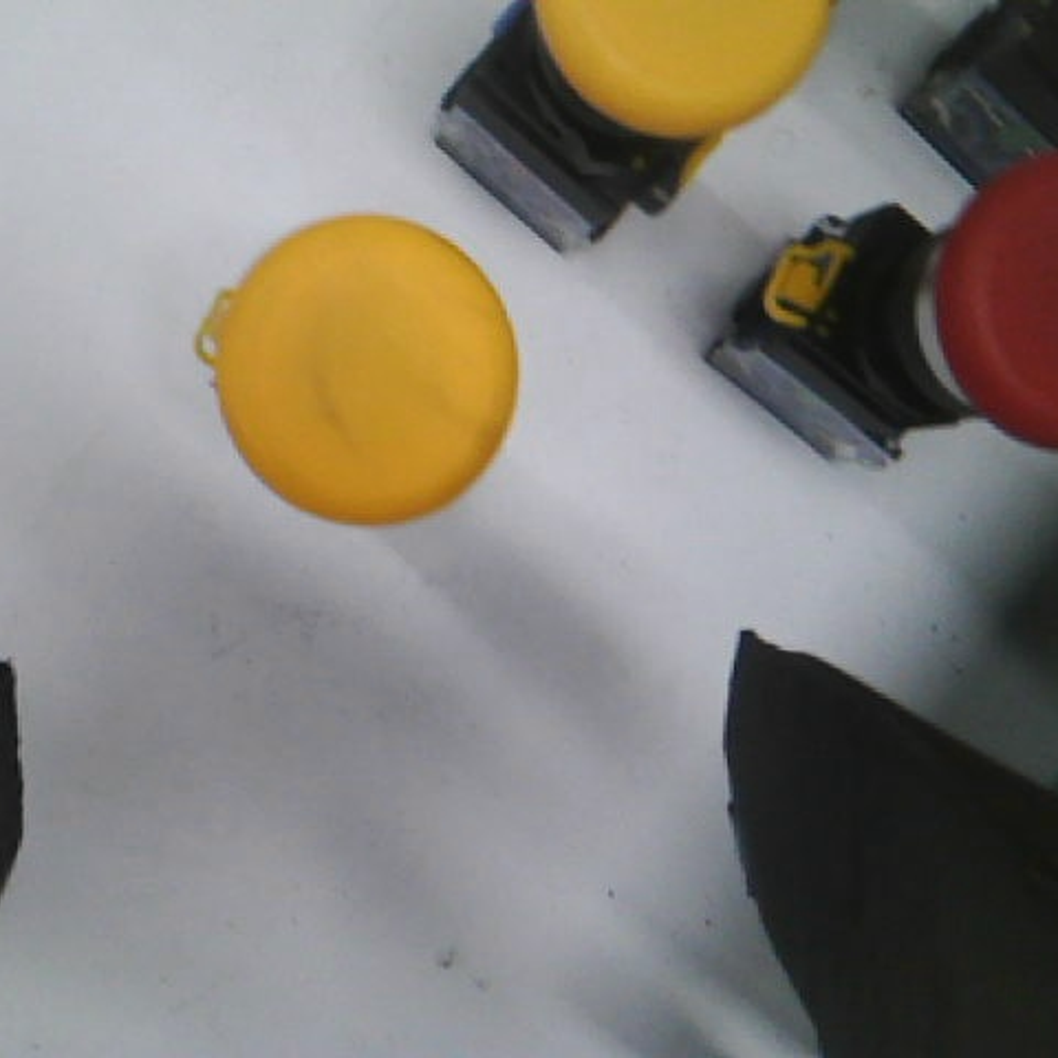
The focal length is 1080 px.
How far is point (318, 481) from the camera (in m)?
0.133
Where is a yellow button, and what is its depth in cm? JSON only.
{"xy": [362, 351], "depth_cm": 13.3}
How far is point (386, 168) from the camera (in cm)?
20.7
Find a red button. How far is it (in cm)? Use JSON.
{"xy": [1003, 292], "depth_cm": 13.9}
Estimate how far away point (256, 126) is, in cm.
20.5
